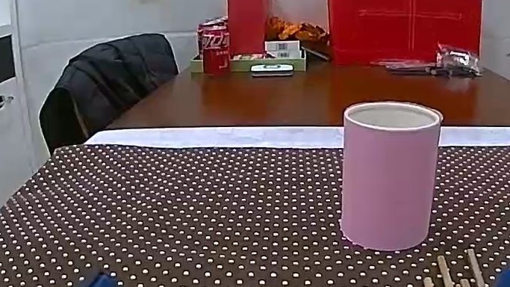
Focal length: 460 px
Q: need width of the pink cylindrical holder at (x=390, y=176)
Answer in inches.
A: 3.1 in
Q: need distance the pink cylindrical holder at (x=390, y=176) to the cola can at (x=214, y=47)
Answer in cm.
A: 78.9 cm
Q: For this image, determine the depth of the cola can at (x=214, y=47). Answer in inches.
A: 41.5 in
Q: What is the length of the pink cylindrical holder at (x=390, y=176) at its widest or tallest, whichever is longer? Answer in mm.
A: 135 mm
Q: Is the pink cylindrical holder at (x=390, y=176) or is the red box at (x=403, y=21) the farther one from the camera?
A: the red box
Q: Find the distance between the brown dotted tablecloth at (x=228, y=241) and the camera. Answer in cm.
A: 39.6 cm
